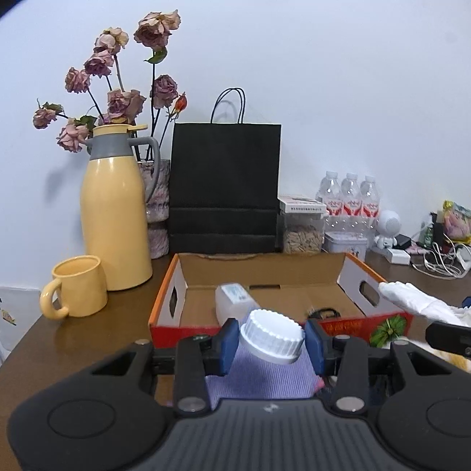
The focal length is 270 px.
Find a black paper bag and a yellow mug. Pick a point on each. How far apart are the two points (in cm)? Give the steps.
Black paper bag: pixel (224, 188), depth ≈ 59.3 cm
Yellow mug: pixel (78, 286), depth ≈ 34.4 cm
Gap across the image ≈ 28.6 cm
Depth gap = 59.3 - 34.4 = 24.9 cm
Total distance = √(gap across the image² + depth gap²) = √(28.6² + 24.9²) = 37.9 cm
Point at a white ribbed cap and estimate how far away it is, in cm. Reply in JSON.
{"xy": [272, 336], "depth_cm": 13.7}
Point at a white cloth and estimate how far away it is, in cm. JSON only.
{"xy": [420, 303], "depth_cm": 16.9}
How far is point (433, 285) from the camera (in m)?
0.563
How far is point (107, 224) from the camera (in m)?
0.413
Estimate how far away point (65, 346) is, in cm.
28.9
